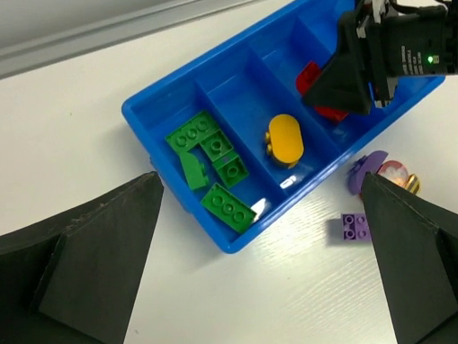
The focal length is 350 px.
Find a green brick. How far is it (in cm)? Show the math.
Location: (220, 201)
Endpoints: (220, 220), (236, 198)
Size in pixels = sqrt((236 - 220)**2 + (220 - 198)**2) = 27 px
Actual size ~ 3.2 cm
Distance from the camera = focal length * actual size / size in pixels = 350 * 3.2 / 27 = 41.5 cm
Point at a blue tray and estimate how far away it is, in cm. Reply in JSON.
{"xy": [241, 81], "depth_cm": 49.1}
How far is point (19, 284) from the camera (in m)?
0.068
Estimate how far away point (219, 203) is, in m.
0.427
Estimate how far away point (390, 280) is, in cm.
11.5
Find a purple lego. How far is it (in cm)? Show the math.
Location: (355, 228)
Endpoints: (355, 213), (356, 239)
Size in pixels = sqrt((356 - 355)**2 + (239 - 213)**2) = 26 px
Actual size ~ 3.0 cm
Distance from the camera = focal length * actual size / size in pixels = 350 * 3.0 / 26 = 40.4 cm
